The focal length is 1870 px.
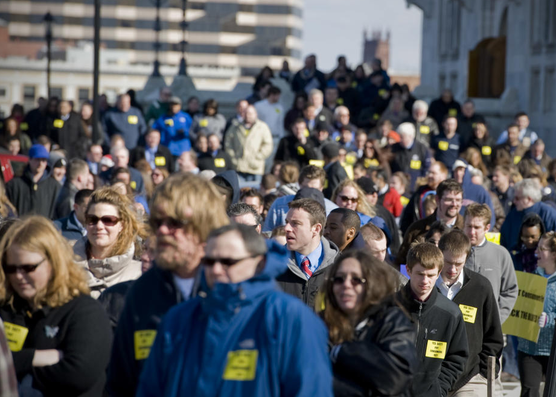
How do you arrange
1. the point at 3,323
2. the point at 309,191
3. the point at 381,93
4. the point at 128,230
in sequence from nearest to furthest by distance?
the point at 3,323
the point at 128,230
the point at 309,191
the point at 381,93

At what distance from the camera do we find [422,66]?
59.0 m

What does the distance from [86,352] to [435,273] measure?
369 cm

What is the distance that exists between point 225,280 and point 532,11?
4106 centimetres

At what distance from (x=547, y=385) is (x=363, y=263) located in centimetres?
606

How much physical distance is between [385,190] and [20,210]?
15.4ft

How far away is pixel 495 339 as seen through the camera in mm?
12903

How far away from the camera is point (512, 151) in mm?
32990

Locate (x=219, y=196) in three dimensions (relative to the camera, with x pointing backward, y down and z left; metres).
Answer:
(-7.58, -0.01, 0.24)

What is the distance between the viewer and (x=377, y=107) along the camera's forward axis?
40.2m

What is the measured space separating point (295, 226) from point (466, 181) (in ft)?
31.4

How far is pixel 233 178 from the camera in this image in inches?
691

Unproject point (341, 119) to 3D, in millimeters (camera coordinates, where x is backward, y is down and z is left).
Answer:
(-31560, -1339, -1079)

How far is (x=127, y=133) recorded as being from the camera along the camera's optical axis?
115ft

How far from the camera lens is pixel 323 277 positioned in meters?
12.2

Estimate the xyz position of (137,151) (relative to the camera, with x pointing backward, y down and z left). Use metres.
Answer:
(-28.85, -0.72, 2.17)

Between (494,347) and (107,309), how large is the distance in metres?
4.59

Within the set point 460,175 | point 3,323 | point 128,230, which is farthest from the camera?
point 460,175

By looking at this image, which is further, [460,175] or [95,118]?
[95,118]

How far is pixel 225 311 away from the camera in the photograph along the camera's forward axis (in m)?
6.66

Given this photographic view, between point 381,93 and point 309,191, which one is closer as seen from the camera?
point 309,191

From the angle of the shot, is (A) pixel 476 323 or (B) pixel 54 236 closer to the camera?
(B) pixel 54 236

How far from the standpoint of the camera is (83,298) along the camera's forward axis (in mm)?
8393
